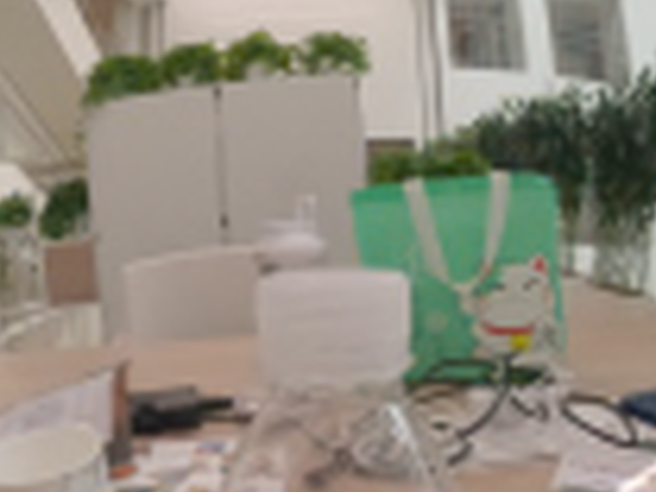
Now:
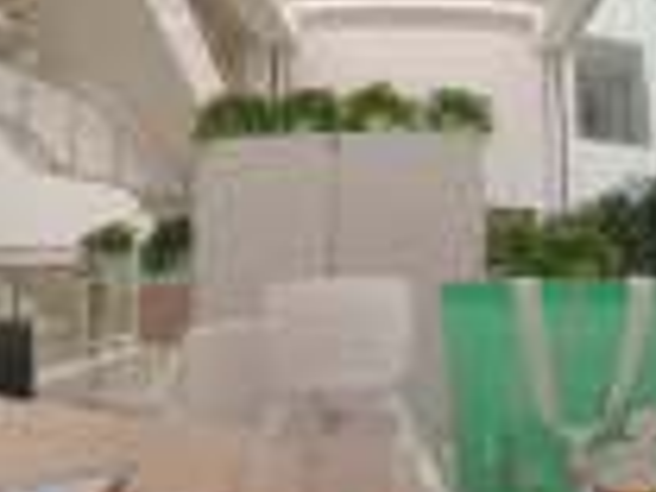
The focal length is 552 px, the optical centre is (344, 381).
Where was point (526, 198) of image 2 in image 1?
[403, 128]
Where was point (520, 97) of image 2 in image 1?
[393, 32]
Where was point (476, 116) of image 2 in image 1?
[351, 56]
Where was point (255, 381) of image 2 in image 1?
[191, 302]
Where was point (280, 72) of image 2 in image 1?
[153, 29]
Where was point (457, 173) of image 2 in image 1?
[338, 111]
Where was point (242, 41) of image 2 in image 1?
[113, 2]
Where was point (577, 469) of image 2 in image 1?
[467, 313]
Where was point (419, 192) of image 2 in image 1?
[302, 130]
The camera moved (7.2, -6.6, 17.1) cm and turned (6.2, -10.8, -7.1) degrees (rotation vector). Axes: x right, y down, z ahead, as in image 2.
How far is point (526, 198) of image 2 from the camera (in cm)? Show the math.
Same point in image 1: (403, 128)
Lens distortion: too large to triangulate
Depth by eye ≈ 718.7 cm
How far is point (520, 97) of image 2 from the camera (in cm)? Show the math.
Same point in image 1: (393, 32)
Lens distortion: too large to triangulate
Depth by eye ≈ 689.9 cm
